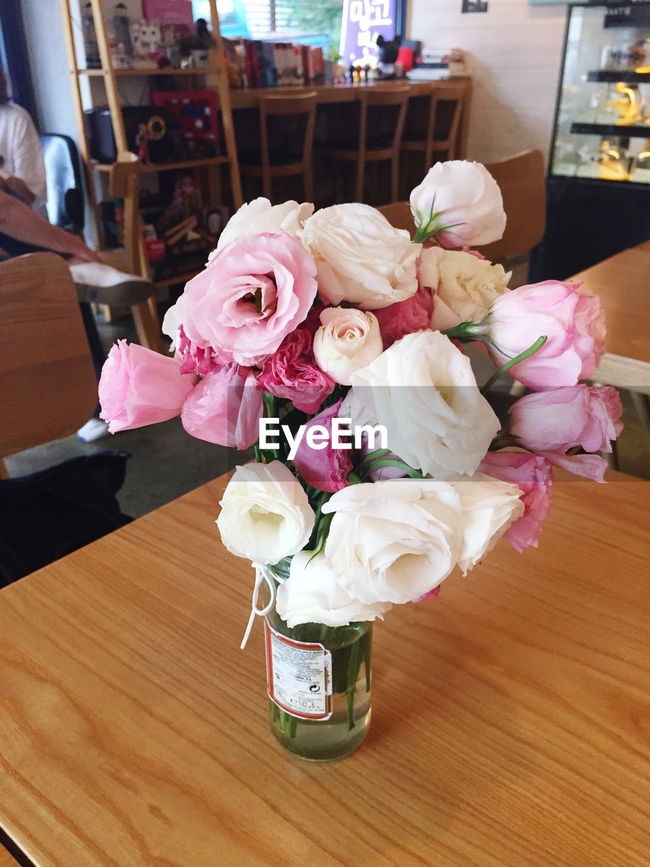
Prompt: Pick the nearer of the cream colored rose at <427, 404> and the glass bottle vase. Use a full sentence.
Response: Of the cream colored rose at <427, 404> and the glass bottle vase, nearest the camera position is the cream colored rose.

Prompt: Work out how far the pink rose at <249, 297> is from the camera's viewpoint. Use a full sentence.
Response: The camera sees the pink rose at <249, 297> at a depth of 60cm.

Prompt: Depth-wise, which is further back, the bouquet of flowers or the surface at <463, 668>? Use a full sentence.
Response: Out of the bouquet of flowers and the surface at <463, 668>, the one further from the camera is the surface at <463, 668>.

Prompt: Which of the two, the surface at <193, 546> or the surface at <303, 567>, is further from the camera? Use a full sentence.
Response: Of the surface at <193, 546> and the surface at <303, 567>, the one with the larger depth is the surface at <193, 546>.

